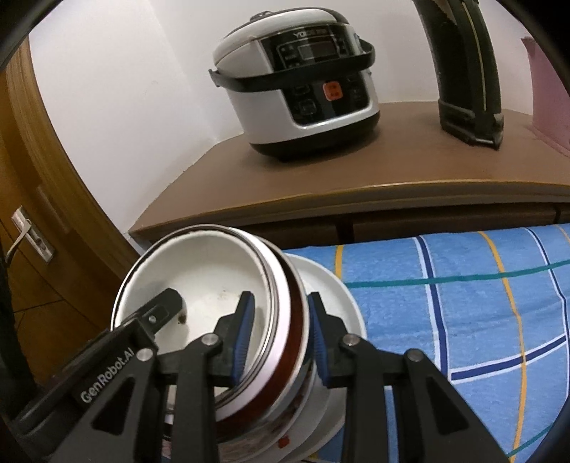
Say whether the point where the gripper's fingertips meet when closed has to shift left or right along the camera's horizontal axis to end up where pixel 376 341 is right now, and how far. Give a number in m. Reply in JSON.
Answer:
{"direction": "right", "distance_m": 0.068}

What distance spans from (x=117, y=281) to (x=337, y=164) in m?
0.422

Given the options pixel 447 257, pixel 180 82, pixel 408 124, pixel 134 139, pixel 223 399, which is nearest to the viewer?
pixel 223 399

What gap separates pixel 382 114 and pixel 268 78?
0.283 meters

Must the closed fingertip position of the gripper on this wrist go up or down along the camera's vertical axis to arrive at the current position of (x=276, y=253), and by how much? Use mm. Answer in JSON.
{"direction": "up", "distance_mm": 32}

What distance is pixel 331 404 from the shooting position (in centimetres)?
10.7

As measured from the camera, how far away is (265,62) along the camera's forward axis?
172 millimetres

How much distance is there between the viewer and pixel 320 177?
22.6 cm

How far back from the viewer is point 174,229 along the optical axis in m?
0.302

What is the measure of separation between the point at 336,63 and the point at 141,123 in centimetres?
41.3

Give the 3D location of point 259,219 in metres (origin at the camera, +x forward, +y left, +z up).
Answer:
(0.245, 0.021, 0.027)

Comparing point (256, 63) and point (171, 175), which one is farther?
point (171, 175)

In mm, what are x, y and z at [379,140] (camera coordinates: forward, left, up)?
(251, -139, 141)

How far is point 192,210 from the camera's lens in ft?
0.943

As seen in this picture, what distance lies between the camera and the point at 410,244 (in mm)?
176

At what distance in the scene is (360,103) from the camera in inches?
8.26

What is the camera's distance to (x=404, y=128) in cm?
26.5

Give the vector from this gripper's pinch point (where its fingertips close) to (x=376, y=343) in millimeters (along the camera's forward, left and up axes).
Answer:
(0, -68, -33)

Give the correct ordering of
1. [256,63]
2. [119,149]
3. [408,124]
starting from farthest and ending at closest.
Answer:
[119,149] > [408,124] > [256,63]

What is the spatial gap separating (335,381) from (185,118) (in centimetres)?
62.7

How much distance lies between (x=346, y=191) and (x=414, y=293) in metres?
0.110

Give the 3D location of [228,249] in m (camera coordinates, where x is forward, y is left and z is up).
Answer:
(0.128, 0.029, -0.003)

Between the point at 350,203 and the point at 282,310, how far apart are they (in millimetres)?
149

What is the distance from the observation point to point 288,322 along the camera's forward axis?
0.084 meters

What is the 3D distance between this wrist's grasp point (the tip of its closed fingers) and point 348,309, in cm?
5.7

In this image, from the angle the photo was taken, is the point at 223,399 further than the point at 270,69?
No

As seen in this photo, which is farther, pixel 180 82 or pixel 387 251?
pixel 180 82
